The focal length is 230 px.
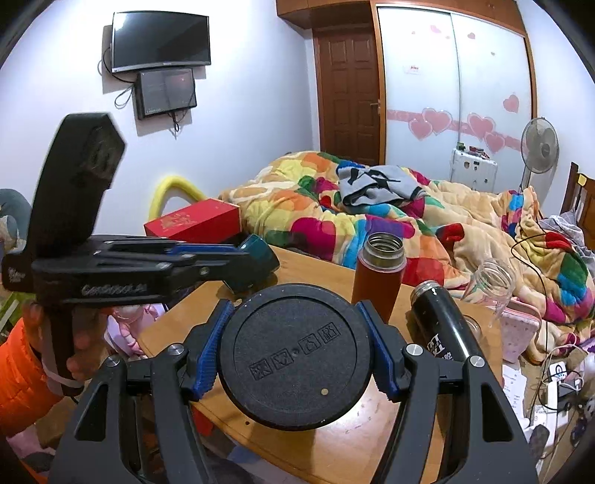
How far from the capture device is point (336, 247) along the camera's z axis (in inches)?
24.02

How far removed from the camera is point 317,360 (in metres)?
0.082

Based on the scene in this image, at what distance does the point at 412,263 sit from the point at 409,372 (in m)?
0.527

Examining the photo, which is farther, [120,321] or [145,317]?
[145,317]

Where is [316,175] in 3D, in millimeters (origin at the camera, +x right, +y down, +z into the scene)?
(121, -353, 1097)

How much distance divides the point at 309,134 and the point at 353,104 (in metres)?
0.699

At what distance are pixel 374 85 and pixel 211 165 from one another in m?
2.095

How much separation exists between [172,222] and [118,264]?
591 mm

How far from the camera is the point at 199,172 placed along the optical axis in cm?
148.3

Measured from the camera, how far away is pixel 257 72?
5.361 ft

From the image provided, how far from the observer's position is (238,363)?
8.1 cm

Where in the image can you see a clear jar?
(491, 283)

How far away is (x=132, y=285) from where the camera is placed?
0.285 feet

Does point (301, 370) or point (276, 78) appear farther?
point (276, 78)

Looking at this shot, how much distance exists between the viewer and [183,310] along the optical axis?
349 mm

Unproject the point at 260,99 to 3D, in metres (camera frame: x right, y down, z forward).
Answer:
(-0.288, -1.354, 1.801)

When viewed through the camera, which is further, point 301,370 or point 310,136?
point 310,136

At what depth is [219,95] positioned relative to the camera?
4.602 ft
